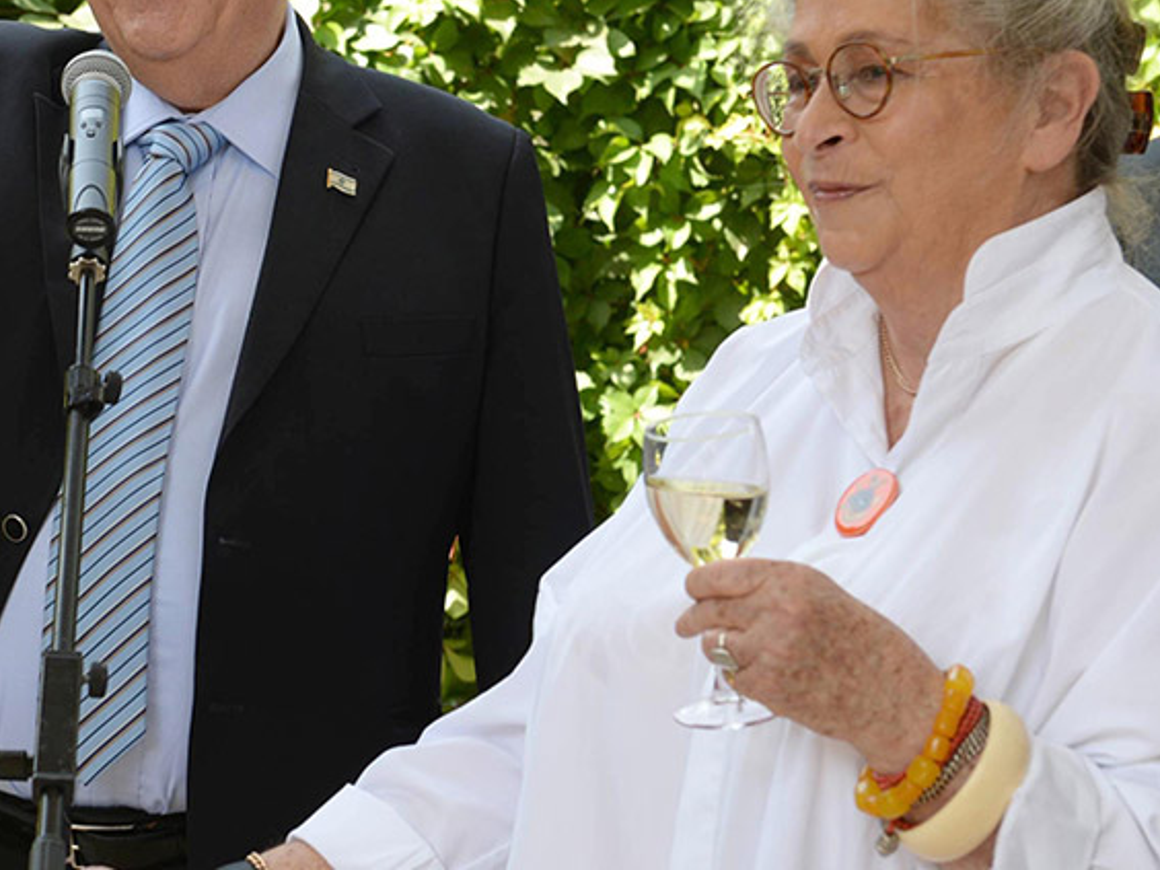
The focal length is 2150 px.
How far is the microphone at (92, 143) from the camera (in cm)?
228.7
